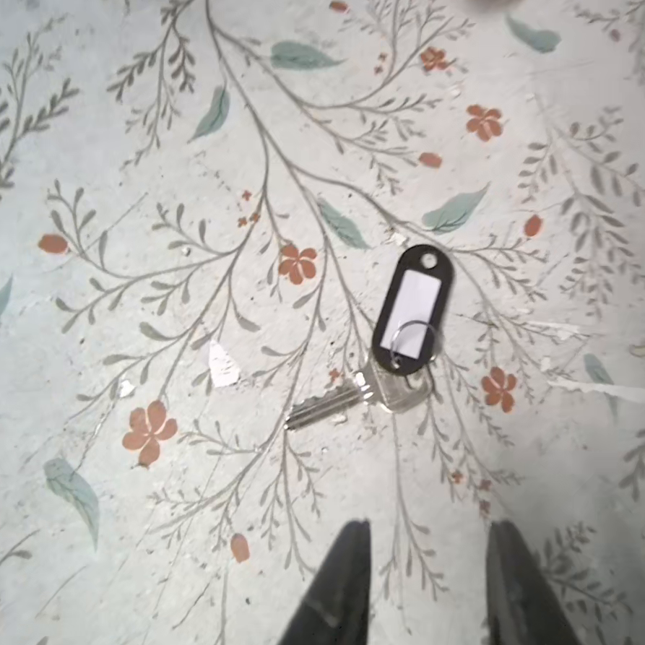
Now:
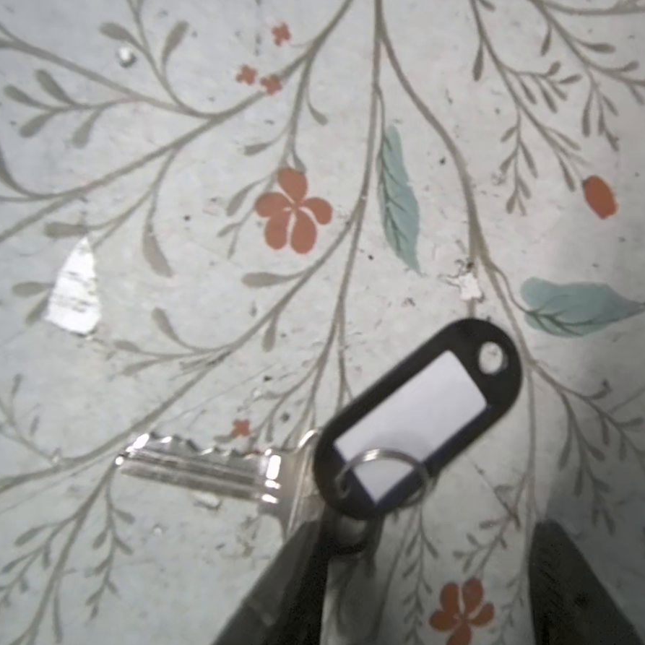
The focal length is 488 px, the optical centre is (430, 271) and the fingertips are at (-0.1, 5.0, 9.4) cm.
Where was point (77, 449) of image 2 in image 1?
[263, 438]
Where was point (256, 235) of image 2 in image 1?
[287, 284]
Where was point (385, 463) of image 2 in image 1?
[410, 330]
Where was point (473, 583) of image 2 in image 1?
[494, 370]
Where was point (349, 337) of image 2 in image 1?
[357, 298]
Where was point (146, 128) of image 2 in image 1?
[211, 274]
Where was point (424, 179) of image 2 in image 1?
[347, 208]
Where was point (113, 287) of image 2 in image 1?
[236, 352]
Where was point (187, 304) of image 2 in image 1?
[275, 335]
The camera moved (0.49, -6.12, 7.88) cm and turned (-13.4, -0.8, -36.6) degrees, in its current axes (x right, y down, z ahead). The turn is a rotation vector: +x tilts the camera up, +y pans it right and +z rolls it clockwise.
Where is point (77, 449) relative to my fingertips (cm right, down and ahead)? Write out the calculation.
Match in image 1: (263, 438)
Lens distortion: small
Corrected for the turn = (263, 438) rotated by (13.4, 0.8, 36.6) degrees = (244, 201)
Parallax in y = 201 - 449 = -248 px
Pixels from centre = 201 - 271 = -70 px
Depth = (focal length * move down - pixels from centre * move ahead) / parallax = (488 * (-6.12) - (-70) * 7.88) / (-248) = (-2986.56 - (-551.6)) / (-248) = -2434.96 / (-248) = 9.8 cm
Right of the camera ~ -7.1 cm
Down from the camera ~ 3.4 cm
From the fingertips = (right, down, depth) - fingertips = (-7.1, 3.4, 9.8) - (-0.1, 5.0, 9.4) = (-7.0, -1.6, 0.4) cm
Would the fingertips close on that exact spot? no
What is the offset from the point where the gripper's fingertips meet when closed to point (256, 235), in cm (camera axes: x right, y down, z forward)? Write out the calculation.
Match in image 1: (287, 284)
Lens distortion: small
Corrected for the turn = (287, 284) rotated by (13.4, 0.8, 36.6) degrees = (346, 86)
Parallax in y = 86 - 235 = -149 px
Pixels from centre = 86 - 271 = -185 px
Depth = (focal length * move down - pixels from centre * move ahead) / parallax = (488 * (-6.12) - (-185) * 7.88) / (-149) = (-2986.56 - (-1457.8)) / (-149) = -1528.76 / (-149) = 10.3 cm
Right of the camera = (x - centre x) * depth / focal length = (256 - 430) * 10.3 / 488 = -3.7 cm
Down from the camera = (y - centre y) * depth / focal length = (235 - 271) * 10.3 / 488 = -0.8 cm
From the fingertips = (right, down, depth) - fingertips = (-3.7, -0.8, 10.3) - (-0.1, 5.0, 9.4) = (-3.6, -5.8, 0.9) cm
Would the fingertips close on that exact spot? no
